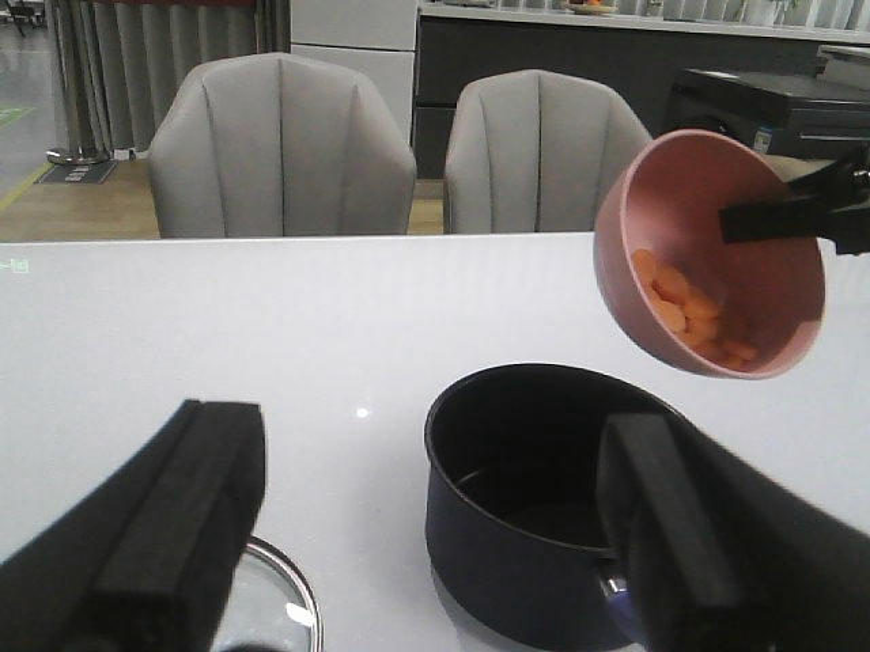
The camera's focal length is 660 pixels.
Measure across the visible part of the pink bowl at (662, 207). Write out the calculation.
Physical span ≈ 12.4 cm
Edges: (622, 174), (803, 355)
Span in pixels = √((803 − 622)² + (355 − 174)²) = 256 px
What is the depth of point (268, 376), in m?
0.585
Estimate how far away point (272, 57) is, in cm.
129.7
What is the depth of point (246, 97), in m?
1.262
